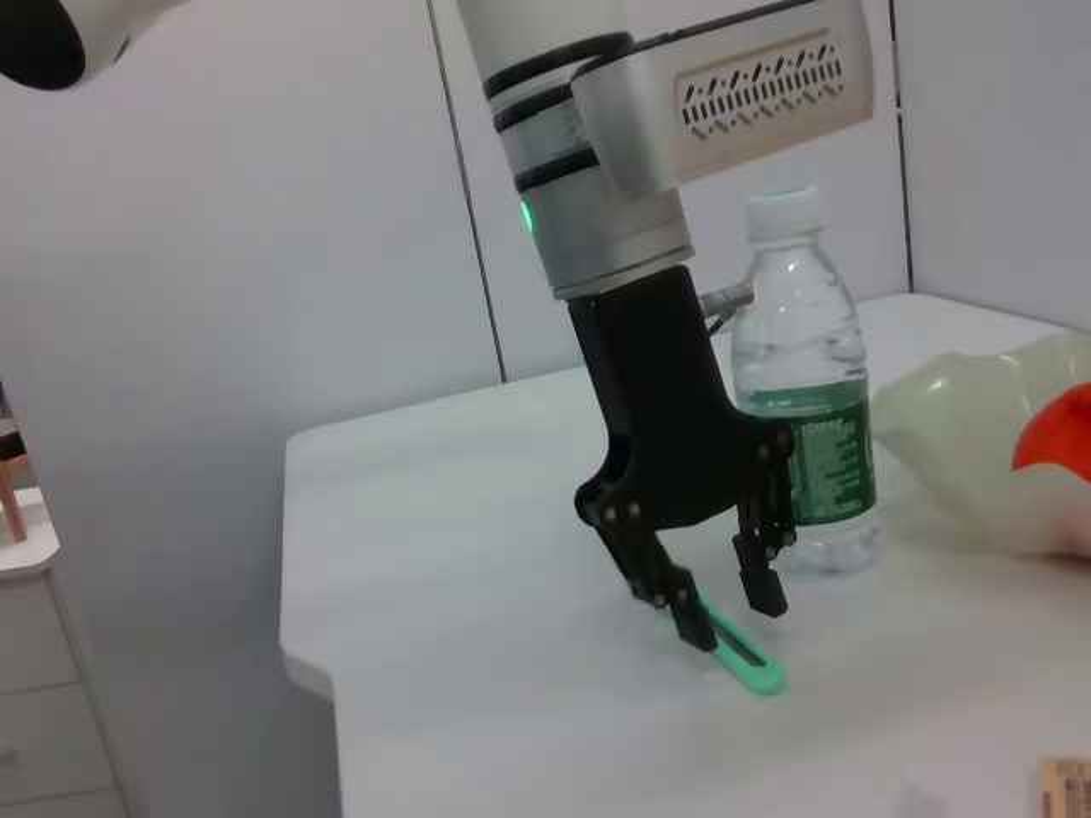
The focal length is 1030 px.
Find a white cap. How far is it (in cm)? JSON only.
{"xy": [781, 213], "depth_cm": 44.3}
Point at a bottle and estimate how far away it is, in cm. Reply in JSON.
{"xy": [796, 341], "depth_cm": 45.2}
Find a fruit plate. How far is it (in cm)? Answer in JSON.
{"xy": [952, 418], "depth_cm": 56.8}
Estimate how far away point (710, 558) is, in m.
0.523
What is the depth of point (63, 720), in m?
1.375
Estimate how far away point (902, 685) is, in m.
0.392
